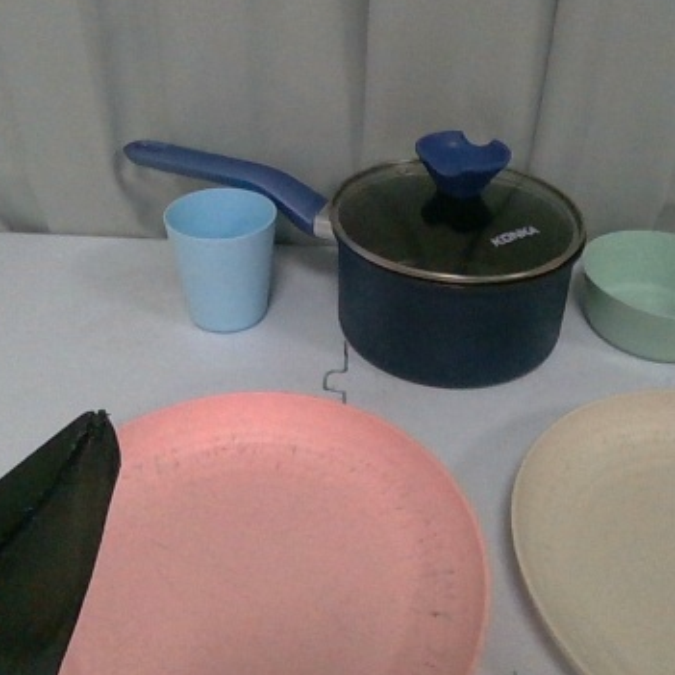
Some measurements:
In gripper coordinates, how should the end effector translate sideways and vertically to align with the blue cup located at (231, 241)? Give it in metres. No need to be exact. 0.08 metres to the left; 0.17 metres down.
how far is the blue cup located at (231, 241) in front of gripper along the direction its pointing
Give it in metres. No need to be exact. 0.36 metres.
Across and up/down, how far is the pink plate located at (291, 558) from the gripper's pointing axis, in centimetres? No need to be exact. 4 centimetres to the left; 25 centimetres down.
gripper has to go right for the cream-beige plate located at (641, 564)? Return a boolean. True
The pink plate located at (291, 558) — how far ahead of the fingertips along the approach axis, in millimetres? 181 millimetres.
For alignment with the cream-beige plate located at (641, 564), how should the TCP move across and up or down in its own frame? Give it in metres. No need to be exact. 0.14 metres to the right; 0.25 metres down.
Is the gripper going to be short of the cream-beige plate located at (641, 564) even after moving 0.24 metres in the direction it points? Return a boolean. False
